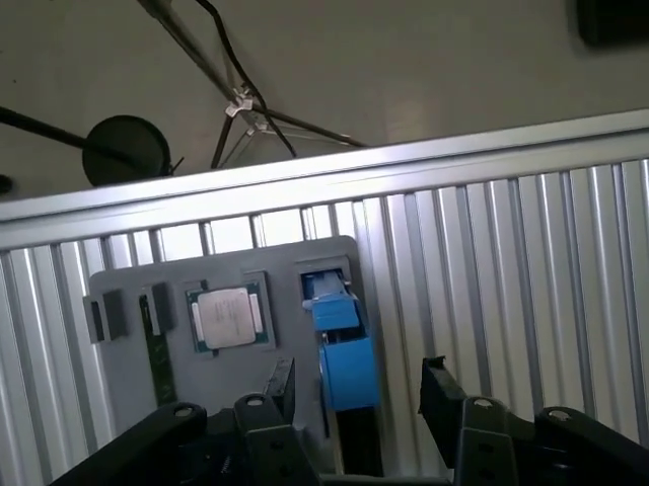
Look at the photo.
depth at the disk near [340, 345] = 15.4 cm
the chip near [225, 317] z-depth = 29.6 cm
closest between the spot at pixel [321, 165] and the spot at pixel [77, 173] = The spot at pixel [321, 165]
deeper object, the spot at pixel [611, 27] vs the spot at pixel [588, 355] = The spot at pixel [611, 27]
the spot at pixel [45, 103] camera depth = 110.0 cm
Euclidean distance the chip near [225, 317] to the spot at pixel [588, 355] = 28.2 cm
estimated depth of the spot at pixel [615, 273] = 30.9 cm
